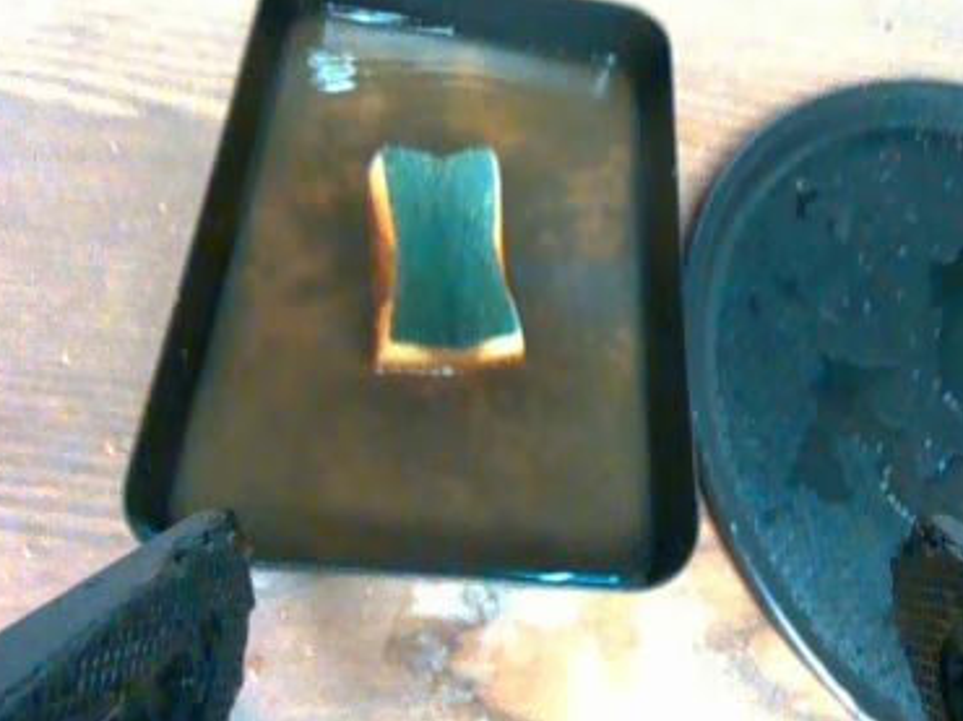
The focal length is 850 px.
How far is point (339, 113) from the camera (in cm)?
38.4
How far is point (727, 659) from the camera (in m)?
0.309
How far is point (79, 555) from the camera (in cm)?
27.8
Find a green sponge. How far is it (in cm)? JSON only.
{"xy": [448, 321], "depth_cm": 31.5}
